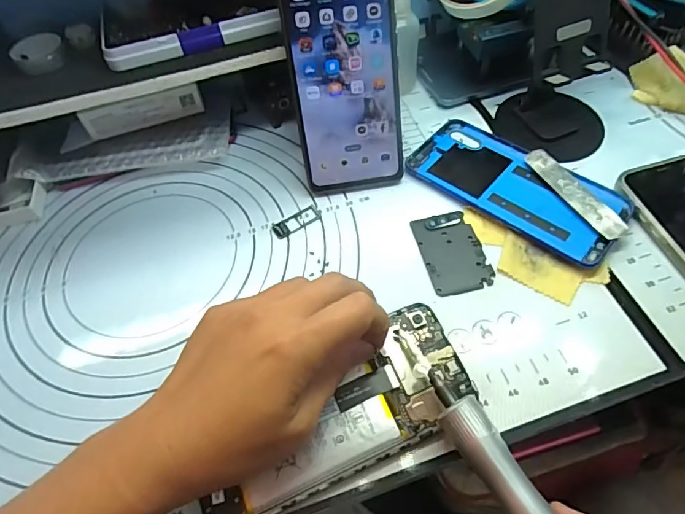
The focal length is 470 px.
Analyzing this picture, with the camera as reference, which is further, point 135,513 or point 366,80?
point 366,80

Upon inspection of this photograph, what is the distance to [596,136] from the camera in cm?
39.4

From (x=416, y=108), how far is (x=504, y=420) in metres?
0.276

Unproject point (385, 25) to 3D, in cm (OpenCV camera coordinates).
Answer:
(3.0, -15.9, 31.4)

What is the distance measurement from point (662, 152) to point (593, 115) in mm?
64

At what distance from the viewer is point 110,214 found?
15.03 inches

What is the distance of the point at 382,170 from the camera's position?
1.211ft

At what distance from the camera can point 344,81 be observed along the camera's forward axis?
1.087 feet

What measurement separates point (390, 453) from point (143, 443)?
0.126 metres

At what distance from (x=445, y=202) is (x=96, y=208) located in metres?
0.280

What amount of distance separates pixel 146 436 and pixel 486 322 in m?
0.207

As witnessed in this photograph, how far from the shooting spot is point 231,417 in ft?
0.732

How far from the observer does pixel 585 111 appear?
408 mm

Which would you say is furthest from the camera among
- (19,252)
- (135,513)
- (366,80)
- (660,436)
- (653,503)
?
(660,436)

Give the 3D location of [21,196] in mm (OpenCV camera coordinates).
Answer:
(-263, -50, 395)

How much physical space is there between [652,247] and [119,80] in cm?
39.4

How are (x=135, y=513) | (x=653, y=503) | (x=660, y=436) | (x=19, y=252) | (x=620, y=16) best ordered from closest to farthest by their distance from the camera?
1. (x=135, y=513)
2. (x=19, y=252)
3. (x=620, y=16)
4. (x=653, y=503)
5. (x=660, y=436)

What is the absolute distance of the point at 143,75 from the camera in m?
0.330

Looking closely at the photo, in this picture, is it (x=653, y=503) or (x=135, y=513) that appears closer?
(x=135, y=513)

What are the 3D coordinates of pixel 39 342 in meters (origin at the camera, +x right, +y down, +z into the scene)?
(-0.201, 0.056, 0.326)

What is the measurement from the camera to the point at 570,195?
351 millimetres

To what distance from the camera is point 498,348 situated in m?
0.302

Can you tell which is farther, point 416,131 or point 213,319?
point 416,131
